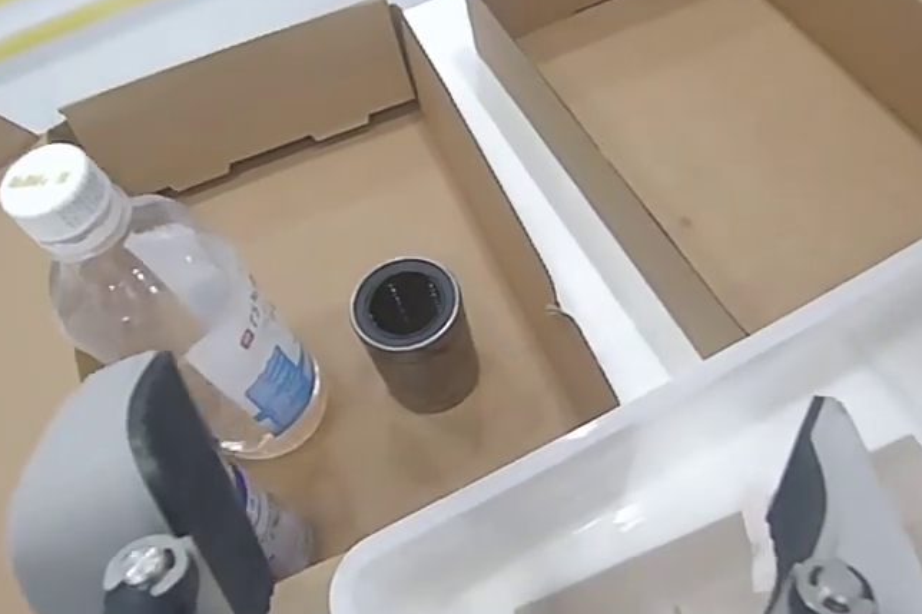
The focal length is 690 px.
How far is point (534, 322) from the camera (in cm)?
37.5
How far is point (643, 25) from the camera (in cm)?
47.8
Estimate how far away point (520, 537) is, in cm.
32.1
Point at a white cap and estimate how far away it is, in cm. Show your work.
Position in the image: (55, 191)
Opposite edges: (20, 158), (105, 243)
Apparent span = √((105 - 20)² + (243 - 158)²) = 120 px
Physical span ≈ 3.6 cm
Depth = focal length × physical span / apparent span = 690 × 3.6 / 120 = 20.7 cm
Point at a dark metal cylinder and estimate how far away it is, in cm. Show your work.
Position in the image: (411, 289)
Opposite edges: (391, 262), (440, 410)
Apparent span = √((440 - 391)² + (410 - 262)²) = 156 px
Physical span ≈ 7.9 cm
Depth = focal length × physical span / apparent span = 690 × 7.9 / 156 = 34.9 cm
